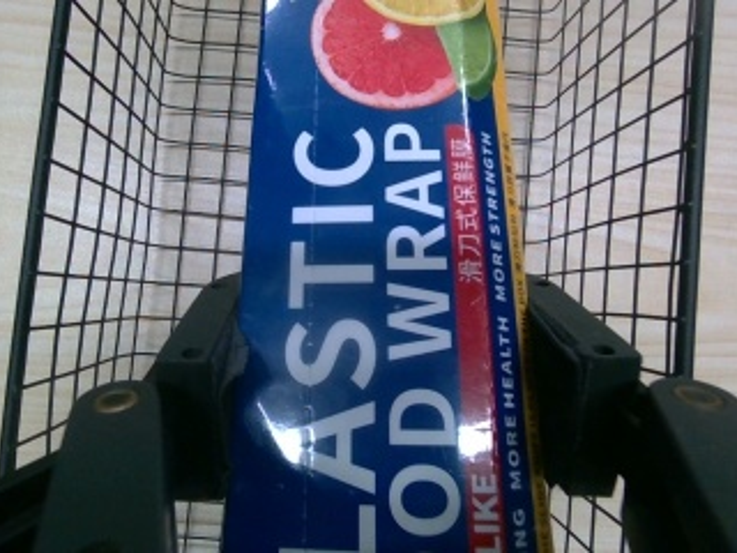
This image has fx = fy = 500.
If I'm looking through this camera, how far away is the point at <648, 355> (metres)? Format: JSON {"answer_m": 0.202}
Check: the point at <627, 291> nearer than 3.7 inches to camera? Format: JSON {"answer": false}
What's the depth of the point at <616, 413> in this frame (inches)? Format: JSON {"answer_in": 2.9}
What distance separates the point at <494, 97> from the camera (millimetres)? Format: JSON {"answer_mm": 84}
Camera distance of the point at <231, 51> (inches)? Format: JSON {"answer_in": 7.3}
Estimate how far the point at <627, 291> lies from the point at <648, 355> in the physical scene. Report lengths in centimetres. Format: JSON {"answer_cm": 2.6}
